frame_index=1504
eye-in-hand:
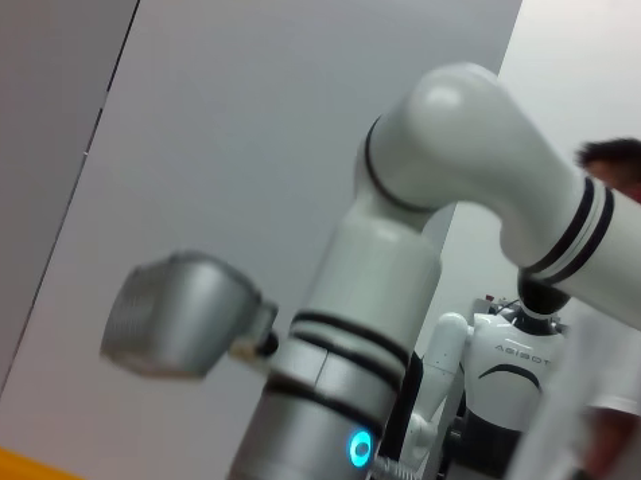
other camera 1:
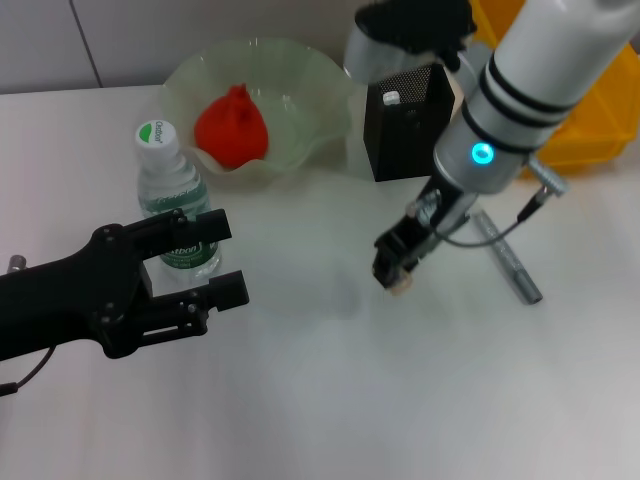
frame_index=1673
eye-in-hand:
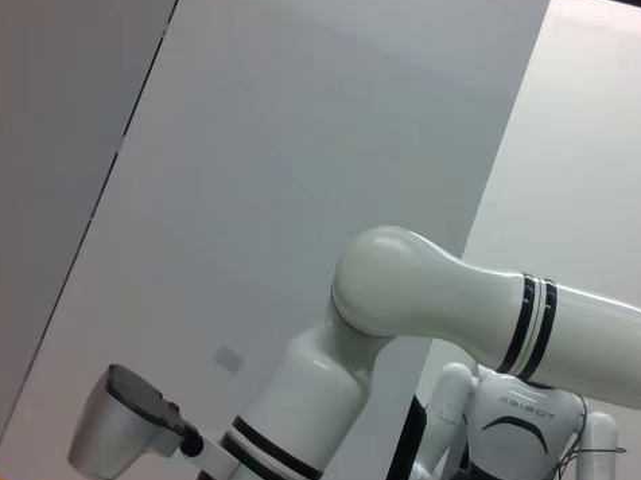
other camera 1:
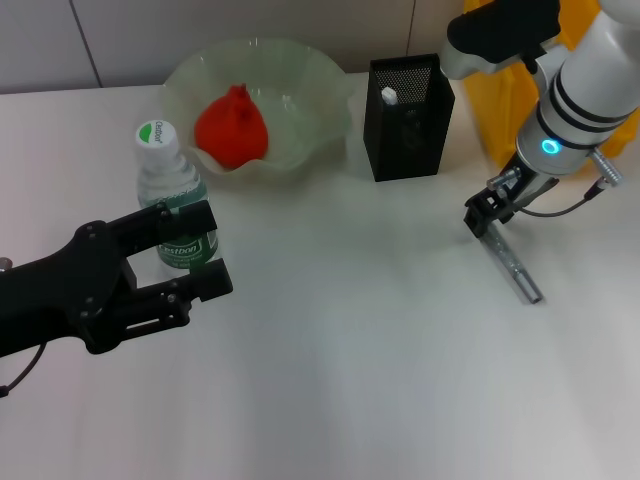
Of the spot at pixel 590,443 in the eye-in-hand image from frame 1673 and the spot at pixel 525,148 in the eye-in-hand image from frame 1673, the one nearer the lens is the spot at pixel 590,443 in the eye-in-hand image from frame 1673.
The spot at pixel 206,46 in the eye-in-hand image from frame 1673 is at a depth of 0.9 m.
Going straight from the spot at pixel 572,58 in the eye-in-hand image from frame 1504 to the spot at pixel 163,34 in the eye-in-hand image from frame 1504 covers 2.1 m.
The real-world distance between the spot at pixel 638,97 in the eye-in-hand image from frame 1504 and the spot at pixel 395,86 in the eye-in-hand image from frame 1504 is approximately 2.0 m.
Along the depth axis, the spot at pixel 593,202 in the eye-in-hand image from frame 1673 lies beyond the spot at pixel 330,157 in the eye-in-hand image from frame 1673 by 1.8 m.
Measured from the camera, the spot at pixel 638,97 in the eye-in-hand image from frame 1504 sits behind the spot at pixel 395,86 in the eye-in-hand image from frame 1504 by 1.8 m.
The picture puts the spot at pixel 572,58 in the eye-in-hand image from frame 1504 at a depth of 2.7 m.
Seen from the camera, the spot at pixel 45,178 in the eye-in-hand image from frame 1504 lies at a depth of 0.8 m.
